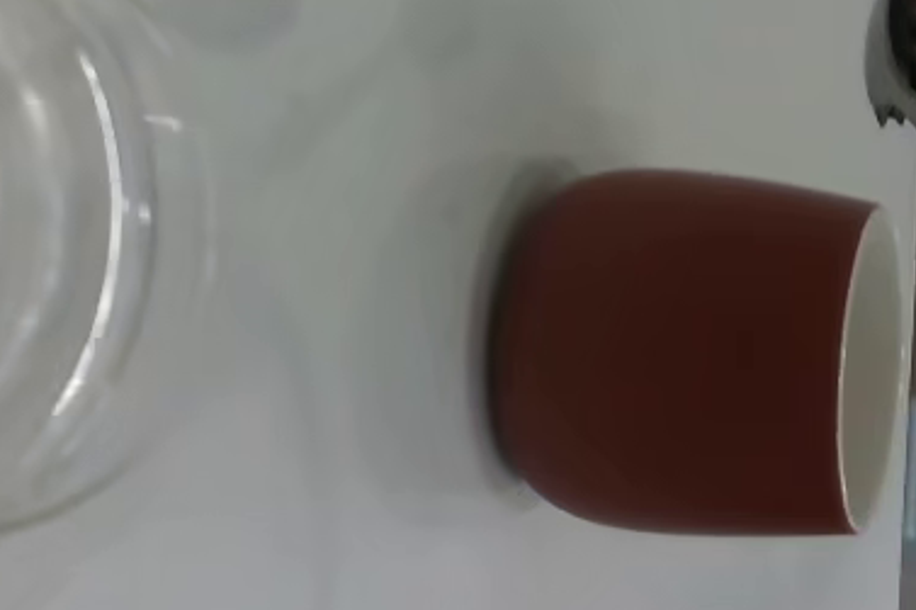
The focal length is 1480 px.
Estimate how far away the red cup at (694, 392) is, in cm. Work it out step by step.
Actual size ≈ 8.7 cm
Endpoints: (694, 173), (694, 533)
Apparent size = 533 - 173 = 360 px
Distance = focal length * actual size / apparent size = 1480 * 8.7 / 360 = 35.8 cm
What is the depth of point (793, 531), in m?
0.35
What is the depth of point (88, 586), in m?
0.24
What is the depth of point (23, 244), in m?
0.22
